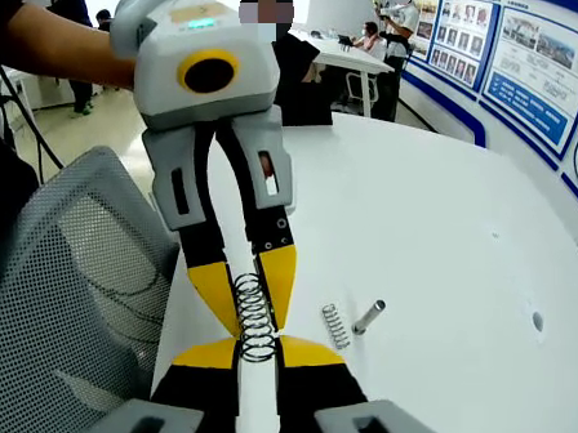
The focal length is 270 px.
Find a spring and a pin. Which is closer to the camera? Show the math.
Spring: at (254, 315), depth ≈ 13.8 cm
Pin: at (369, 318), depth ≈ 24.8 cm
Depths: 13.8 < 24.8
Closer: spring
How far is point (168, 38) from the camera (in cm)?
9.1
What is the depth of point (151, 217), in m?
0.310
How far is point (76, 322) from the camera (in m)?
0.197
